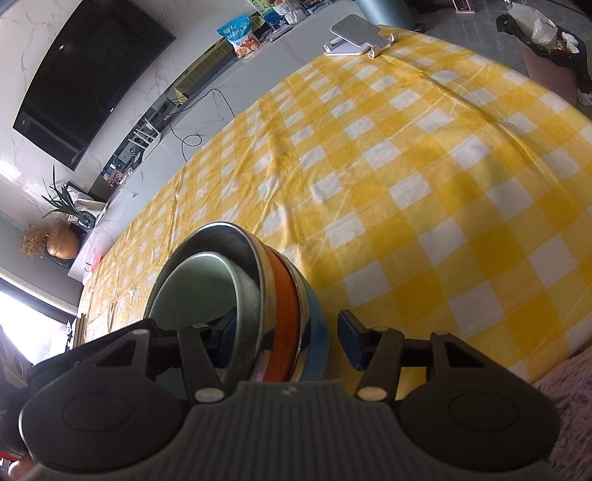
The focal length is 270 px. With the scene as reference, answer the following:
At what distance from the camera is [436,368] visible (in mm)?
65

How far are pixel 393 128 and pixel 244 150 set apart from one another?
23.3 centimetres

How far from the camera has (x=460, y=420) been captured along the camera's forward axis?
0.140 feet

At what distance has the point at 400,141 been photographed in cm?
22.2

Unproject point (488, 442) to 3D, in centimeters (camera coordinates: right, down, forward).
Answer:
(4.0, 3.9, 3.4)

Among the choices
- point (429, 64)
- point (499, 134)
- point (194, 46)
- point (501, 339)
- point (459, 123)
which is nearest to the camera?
point (501, 339)

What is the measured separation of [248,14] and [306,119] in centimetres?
138.6

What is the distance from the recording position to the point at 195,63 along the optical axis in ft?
4.242

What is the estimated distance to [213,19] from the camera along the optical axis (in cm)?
107.8

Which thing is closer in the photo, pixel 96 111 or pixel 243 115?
pixel 243 115

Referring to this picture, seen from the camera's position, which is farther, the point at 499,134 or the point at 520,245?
the point at 499,134

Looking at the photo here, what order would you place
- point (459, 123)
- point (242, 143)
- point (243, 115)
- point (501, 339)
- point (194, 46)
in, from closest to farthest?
point (501, 339), point (459, 123), point (242, 143), point (243, 115), point (194, 46)

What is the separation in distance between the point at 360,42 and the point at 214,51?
4.556ft

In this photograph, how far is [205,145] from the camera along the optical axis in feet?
1.704

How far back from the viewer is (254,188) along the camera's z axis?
1.063ft

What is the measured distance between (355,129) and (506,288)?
213 mm

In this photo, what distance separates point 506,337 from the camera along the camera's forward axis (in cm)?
11.3

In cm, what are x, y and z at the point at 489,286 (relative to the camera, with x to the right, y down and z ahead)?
(11.6, 2.2, 13.1)

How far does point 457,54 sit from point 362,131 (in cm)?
17.1

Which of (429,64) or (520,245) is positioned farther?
(429,64)

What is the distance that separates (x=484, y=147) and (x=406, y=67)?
6.70 inches

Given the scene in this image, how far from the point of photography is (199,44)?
1.183 metres

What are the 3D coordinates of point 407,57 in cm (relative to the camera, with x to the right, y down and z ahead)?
(15.1, -25.0, 27.4)
